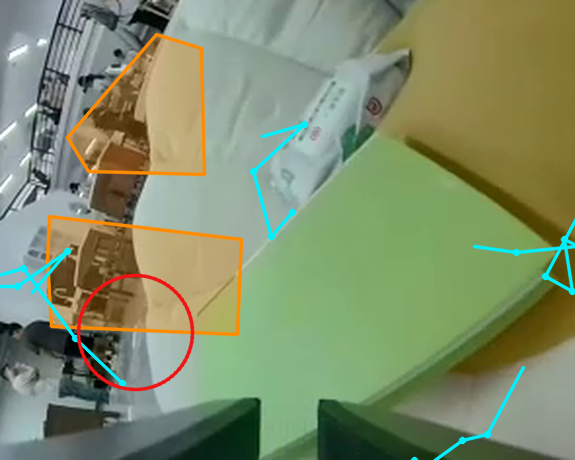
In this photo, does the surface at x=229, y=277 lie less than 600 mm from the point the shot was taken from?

yes

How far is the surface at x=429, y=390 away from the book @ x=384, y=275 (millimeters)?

~70 mm

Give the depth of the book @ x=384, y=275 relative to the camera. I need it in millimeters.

~151 mm

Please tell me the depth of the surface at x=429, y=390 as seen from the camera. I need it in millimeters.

~138 mm

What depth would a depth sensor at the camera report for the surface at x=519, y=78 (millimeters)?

~157 mm

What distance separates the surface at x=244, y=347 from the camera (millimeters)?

~208 mm

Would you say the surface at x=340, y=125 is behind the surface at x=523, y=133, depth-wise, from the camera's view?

yes

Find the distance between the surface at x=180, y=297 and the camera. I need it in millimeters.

~386 mm

